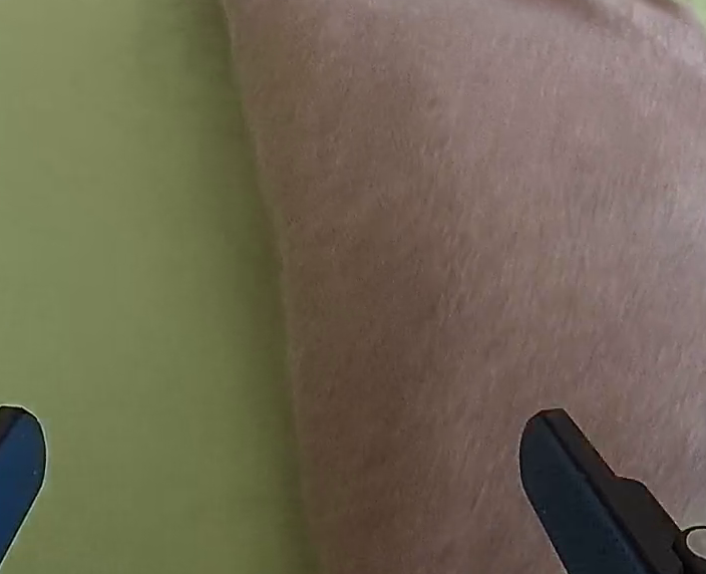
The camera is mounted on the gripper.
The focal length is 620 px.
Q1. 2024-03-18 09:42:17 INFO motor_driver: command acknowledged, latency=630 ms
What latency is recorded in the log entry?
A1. 630 ms

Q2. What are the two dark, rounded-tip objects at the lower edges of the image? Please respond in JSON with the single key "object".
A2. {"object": "gripper fingers"}

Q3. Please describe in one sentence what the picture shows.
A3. The picture is a close view of a soft, short-napped pinkish-brown material lying on a green surface, with the two dark fingers of a gripper visible near the bottom.

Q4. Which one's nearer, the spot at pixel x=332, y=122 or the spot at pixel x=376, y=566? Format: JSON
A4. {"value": "spot at pixel x=376, y=566"}

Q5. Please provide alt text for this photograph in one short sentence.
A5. A fuzzy pinkish-brown item rests on a plain green surface between two dark gripper fingers.

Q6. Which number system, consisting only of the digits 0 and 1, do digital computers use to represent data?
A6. The binary system

